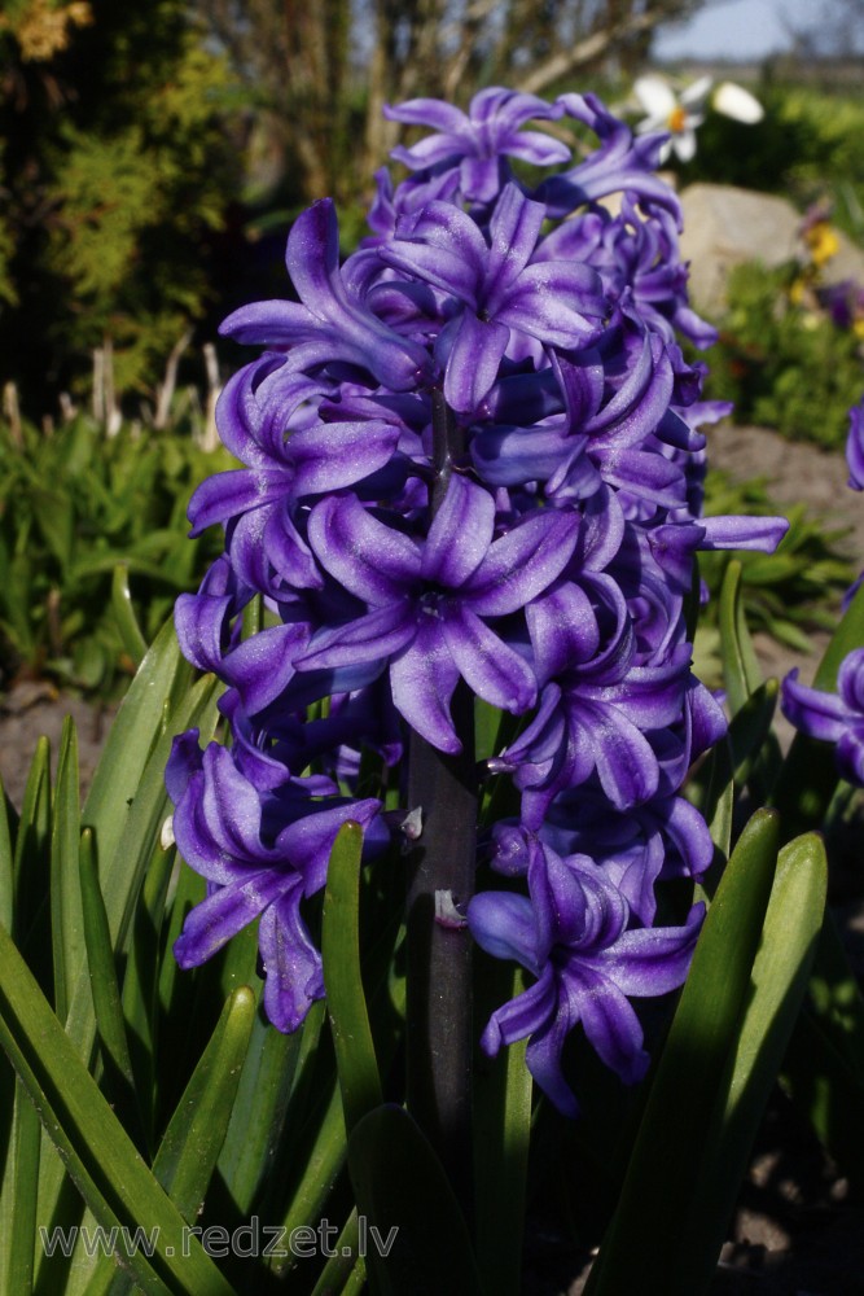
Which one is more in the foreground, the small purple flower at column 257, row 867 or the white flower in background at column 689, row 110?
Answer: Should be the small purple flower.
What distance is the green strap-shaped leaf at column 347, row 979 from the camera at? In millimeters, please.
Answer: It's 252 mm away.
The small purple flower at column 257, row 867 — how long is it? In millimeters, please.
Answer: It comes to about 46 mm.
